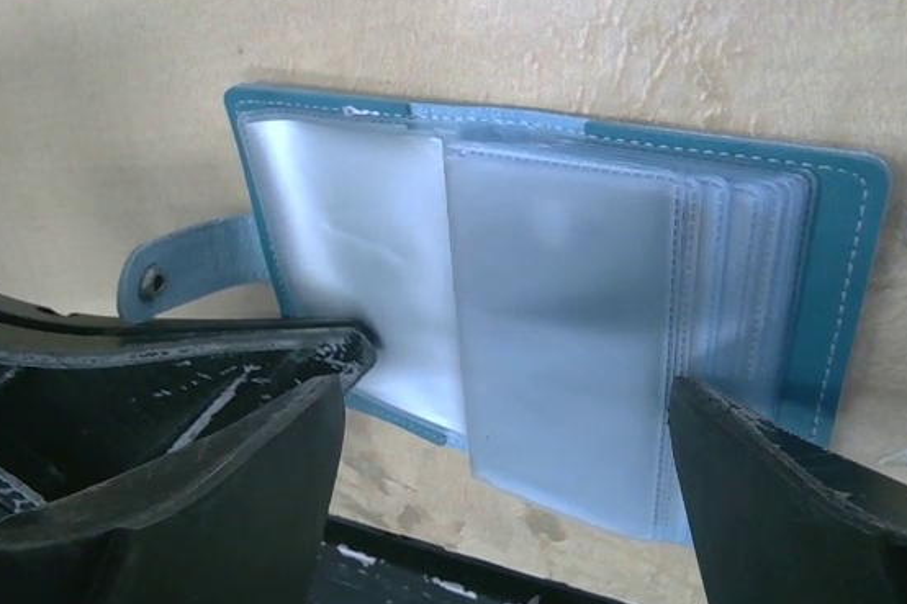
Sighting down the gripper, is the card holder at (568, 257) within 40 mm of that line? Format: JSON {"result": true}
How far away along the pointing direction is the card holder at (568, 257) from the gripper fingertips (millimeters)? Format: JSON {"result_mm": 25}
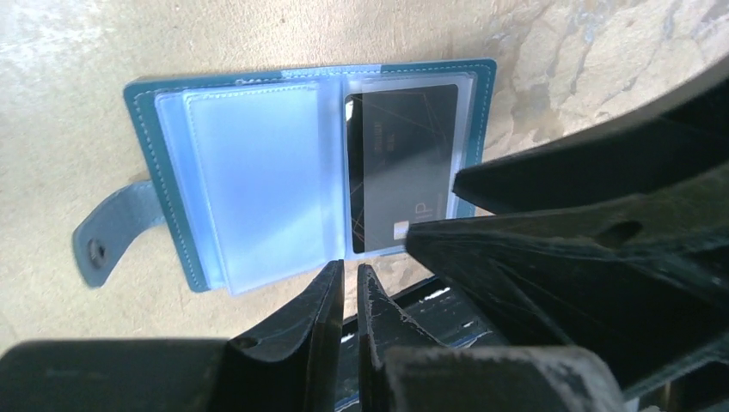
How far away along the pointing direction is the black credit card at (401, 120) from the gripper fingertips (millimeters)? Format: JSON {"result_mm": 63}
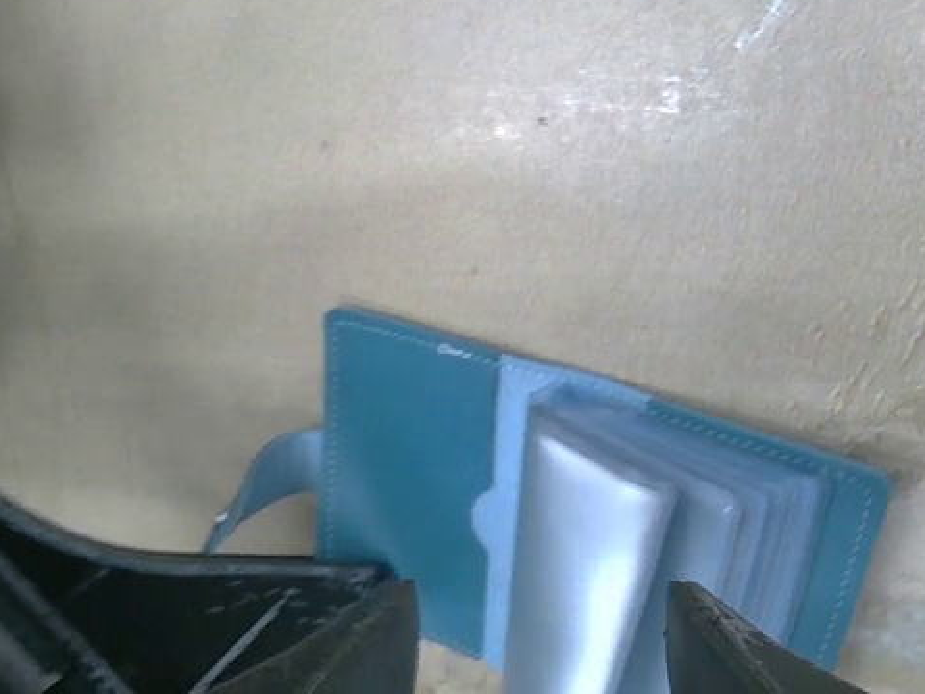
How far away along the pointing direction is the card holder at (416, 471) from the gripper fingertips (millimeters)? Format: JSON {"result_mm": 81}
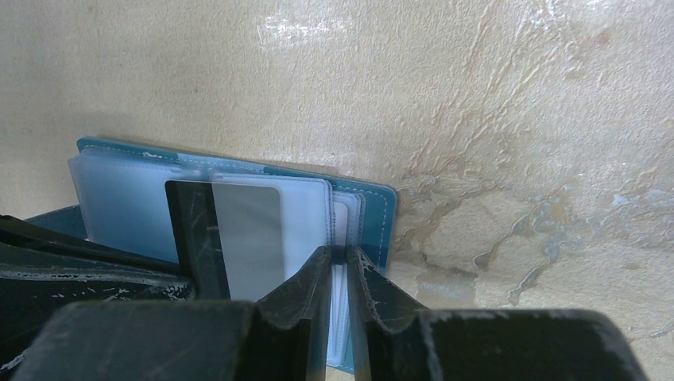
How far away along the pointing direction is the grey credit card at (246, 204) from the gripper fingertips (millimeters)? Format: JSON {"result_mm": 19}
